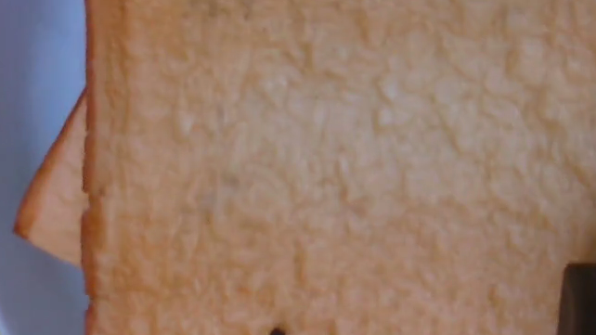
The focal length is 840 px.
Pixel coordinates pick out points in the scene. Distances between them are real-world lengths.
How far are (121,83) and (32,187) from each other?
5.8cm

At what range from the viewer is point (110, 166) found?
5.43 inches

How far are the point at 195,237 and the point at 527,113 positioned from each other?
0.06 m

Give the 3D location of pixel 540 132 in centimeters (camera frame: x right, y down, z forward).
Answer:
(3.6, -0.5, 12.1)

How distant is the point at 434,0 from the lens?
124 mm

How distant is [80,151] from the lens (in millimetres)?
178

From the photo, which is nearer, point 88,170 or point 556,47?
point 556,47

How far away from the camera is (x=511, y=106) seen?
12.2 cm

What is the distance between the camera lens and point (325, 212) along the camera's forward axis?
0.429ft

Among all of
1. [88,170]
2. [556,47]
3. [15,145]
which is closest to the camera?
[556,47]

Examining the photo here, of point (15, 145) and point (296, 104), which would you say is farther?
point (15, 145)

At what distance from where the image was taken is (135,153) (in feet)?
0.45

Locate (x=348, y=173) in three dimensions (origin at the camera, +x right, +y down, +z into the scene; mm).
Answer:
(8, 1, 130)

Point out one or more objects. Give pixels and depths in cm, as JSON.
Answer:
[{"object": "sky-blue plate", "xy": [12, 82], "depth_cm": 19.1}]

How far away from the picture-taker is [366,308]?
0.13 meters

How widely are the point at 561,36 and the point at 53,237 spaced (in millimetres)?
112

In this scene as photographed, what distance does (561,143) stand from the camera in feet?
0.40

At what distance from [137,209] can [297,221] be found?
0.083 feet
